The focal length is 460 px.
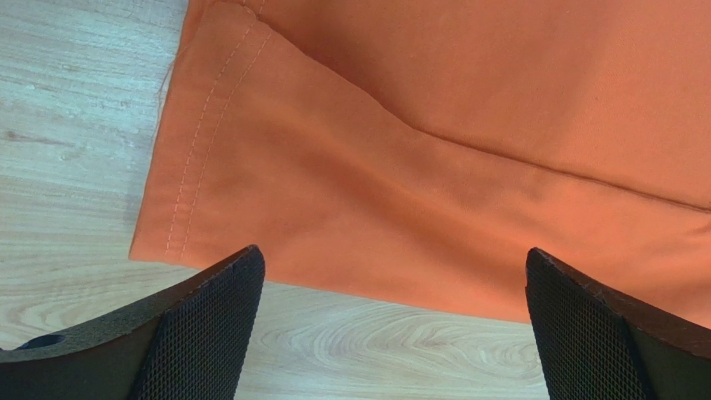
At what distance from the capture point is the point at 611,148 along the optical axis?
0.217 m

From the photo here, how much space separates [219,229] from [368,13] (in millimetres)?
109

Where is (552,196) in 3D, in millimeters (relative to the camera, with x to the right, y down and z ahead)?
(100, -2, 223)

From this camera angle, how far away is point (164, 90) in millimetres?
175

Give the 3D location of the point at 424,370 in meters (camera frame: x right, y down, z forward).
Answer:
(0.041, 0.100, 0.263)

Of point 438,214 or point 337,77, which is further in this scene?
point 438,214

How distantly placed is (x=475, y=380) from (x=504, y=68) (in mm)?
189

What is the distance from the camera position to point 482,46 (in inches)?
7.27

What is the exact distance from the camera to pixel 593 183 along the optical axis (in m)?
0.224

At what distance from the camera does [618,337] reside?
82 mm

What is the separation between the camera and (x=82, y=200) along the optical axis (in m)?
0.188

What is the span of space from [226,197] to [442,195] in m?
0.096

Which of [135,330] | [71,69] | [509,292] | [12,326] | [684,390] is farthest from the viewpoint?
[509,292]

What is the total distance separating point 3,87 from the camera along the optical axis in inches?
6.55

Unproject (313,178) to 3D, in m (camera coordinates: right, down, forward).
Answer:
(-0.018, -0.009, 0.199)

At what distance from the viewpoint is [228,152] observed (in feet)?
0.615

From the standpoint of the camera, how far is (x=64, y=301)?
0.206 metres

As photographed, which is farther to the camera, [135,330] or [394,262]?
[394,262]

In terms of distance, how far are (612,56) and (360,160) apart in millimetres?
124

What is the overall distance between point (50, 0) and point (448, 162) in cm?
15.8

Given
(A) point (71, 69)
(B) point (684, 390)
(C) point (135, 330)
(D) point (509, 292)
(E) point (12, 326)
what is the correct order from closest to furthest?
1. (B) point (684, 390)
2. (C) point (135, 330)
3. (A) point (71, 69)
4. (E) point (12, 326)
5. (D) point (509, 292)

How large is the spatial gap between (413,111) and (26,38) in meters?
0.139

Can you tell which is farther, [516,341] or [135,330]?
[516,341]
